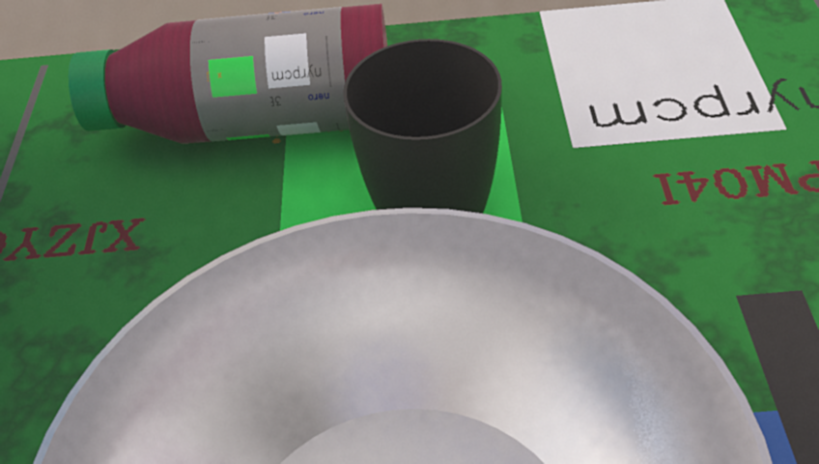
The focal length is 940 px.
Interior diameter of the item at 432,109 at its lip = 5cm
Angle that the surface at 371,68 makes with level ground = 89 degrees
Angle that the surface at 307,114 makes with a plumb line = 5 degrees
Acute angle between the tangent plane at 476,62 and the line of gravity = 0 degrees
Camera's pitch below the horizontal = 47 degrees
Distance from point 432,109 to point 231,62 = 7cm
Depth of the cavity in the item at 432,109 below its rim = 4cm
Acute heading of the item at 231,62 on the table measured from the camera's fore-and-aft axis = 88 degrees
